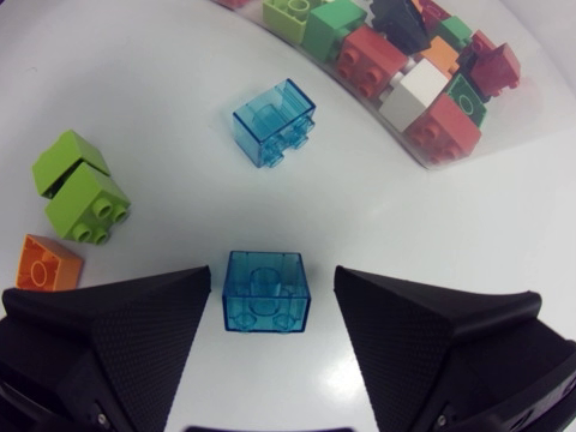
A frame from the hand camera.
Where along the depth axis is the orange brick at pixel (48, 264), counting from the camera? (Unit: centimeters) Around 9.6 cm
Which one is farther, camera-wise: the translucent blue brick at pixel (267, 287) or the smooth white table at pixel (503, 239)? The smooth white table
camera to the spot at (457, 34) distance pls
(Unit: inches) Around 2.6 in
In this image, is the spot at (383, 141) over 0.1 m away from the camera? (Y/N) Y
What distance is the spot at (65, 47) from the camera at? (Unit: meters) Around 0.132 m
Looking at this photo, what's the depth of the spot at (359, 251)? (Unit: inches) Around 5.3 in
